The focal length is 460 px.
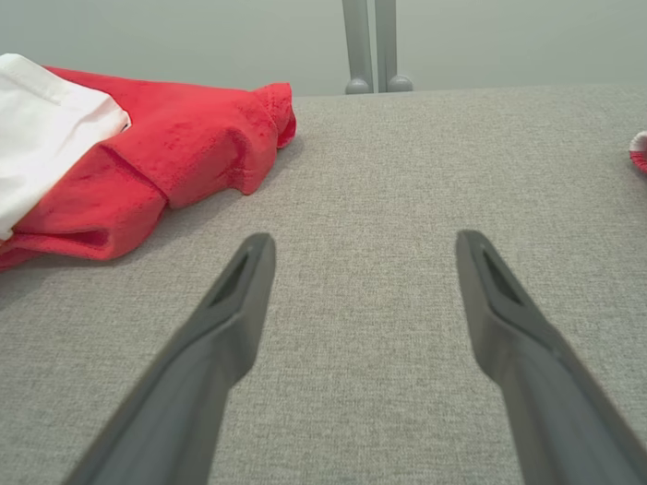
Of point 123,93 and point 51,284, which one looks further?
point 123,93

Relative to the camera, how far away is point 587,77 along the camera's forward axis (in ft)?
2.229

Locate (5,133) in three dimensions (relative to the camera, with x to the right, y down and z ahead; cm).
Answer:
(-19.6, -6.8, 28.3)

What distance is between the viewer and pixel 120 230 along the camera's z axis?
0.864ft

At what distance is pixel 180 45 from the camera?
72.3 centimetres

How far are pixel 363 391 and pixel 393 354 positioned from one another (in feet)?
0.073

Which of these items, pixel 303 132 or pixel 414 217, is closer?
pixel 414 217

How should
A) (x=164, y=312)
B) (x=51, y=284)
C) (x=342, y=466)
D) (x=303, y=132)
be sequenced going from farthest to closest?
(x=303, y=132), (x=51, y=284), (x=164, y=312), (x=342, y=466)

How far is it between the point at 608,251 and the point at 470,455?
0.454ft

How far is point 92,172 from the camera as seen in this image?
25.9cm

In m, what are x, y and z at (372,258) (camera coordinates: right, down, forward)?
(0.028, 0.009, 0.255)

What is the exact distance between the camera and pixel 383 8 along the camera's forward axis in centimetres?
65.1

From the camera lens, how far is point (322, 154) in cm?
33.8

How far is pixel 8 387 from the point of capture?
0.230m

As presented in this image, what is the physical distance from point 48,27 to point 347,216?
2.366 ft

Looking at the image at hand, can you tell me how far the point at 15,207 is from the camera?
9.82 inches

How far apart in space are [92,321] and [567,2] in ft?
2.316

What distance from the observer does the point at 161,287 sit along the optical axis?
10.25 inches

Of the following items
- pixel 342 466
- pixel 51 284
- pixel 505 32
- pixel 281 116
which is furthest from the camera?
pixel 505 32

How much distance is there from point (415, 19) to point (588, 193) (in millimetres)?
489

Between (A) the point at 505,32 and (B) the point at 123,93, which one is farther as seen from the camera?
(A) the point at 505,32

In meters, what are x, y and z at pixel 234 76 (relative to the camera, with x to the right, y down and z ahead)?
(-0.147, -0.278, 0.749)
